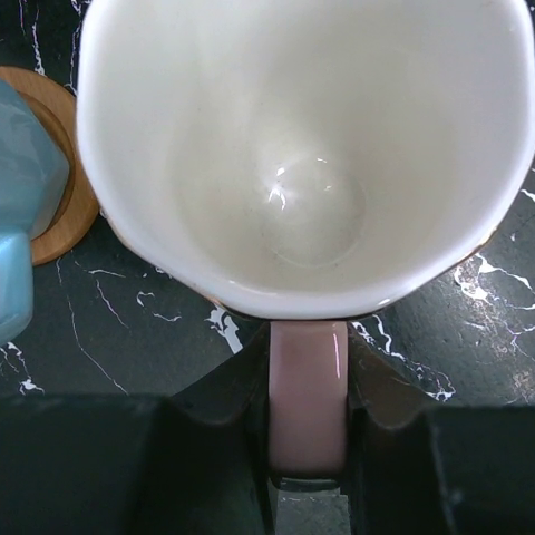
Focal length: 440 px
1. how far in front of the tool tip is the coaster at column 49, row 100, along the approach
Roughly 0.098m.
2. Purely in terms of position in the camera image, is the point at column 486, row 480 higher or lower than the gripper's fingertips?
The point at column 486, row 480 is lower in the camera image.
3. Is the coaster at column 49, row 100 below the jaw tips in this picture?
Nope.
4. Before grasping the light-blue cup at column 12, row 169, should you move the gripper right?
nope
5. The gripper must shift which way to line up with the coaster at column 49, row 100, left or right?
Hmm, left.
